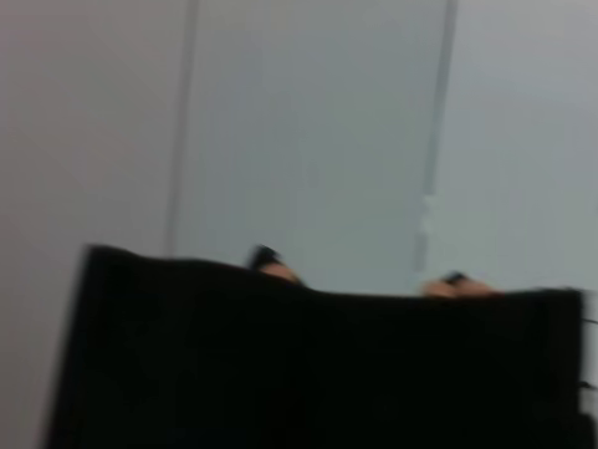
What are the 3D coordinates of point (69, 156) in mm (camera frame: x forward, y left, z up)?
(433, 129, 38)

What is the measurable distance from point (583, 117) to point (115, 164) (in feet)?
1.767

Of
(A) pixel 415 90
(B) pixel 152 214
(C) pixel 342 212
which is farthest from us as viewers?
(A) pixel 415 90

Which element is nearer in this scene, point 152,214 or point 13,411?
point 13,411

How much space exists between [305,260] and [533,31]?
0.386 metres

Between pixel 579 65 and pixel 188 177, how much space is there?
1.610ft

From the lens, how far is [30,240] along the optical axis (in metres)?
0.420

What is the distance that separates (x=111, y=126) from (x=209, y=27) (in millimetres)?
110

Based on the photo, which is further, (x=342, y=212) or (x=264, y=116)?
(x=342, y=212)

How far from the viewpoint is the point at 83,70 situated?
435 millimetres

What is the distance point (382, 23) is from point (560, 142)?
0.238 metres

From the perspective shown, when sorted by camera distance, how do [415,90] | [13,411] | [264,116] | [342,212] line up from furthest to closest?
[415,90] > [342,212] > [264,116] > [13,411]

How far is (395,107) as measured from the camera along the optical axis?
2.577ft

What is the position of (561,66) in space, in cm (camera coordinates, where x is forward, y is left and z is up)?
(81.7, -28.1, 16.9)

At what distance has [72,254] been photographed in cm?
44.4

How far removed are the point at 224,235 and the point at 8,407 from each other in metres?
0.195

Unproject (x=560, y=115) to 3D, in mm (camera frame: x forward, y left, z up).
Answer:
(815, -280, 117)

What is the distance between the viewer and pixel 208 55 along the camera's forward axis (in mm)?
522

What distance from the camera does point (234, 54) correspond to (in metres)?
0.546

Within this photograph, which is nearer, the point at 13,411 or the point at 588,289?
the point at 13,411

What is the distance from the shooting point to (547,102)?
0.822 metres

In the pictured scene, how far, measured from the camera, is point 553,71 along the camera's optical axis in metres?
0.821

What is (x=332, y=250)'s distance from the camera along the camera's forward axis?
0.708 m
